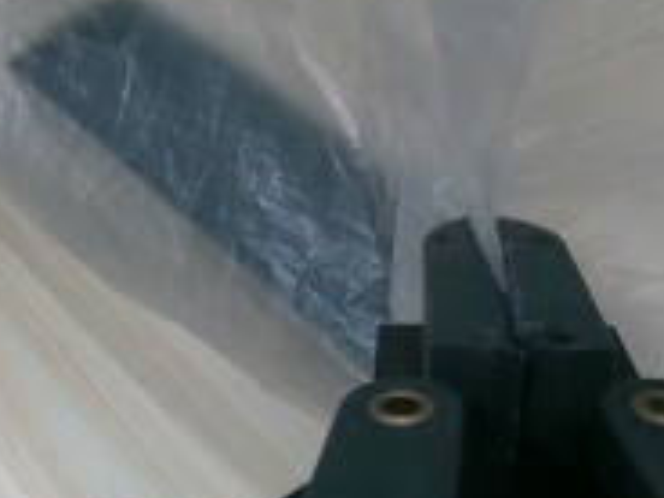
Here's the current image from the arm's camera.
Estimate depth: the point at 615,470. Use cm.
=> Along the camera's viewing axis, the point at 615,470 is 6.7 centimetres out.
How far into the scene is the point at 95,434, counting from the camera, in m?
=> The point at 95,434 appears at a camera distance of 0.258 metres.
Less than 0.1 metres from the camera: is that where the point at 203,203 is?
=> No
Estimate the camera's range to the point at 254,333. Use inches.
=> The depth of the point at 254,333 is 10.0 inches.
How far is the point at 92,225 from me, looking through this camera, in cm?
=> The z-distance from the camera to the point at 92,225 is 29.2 centimetres.
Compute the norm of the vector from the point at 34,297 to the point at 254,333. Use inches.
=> The vector from the point at 34,297 to the point at 254,333 has a length of 3.5 inches.
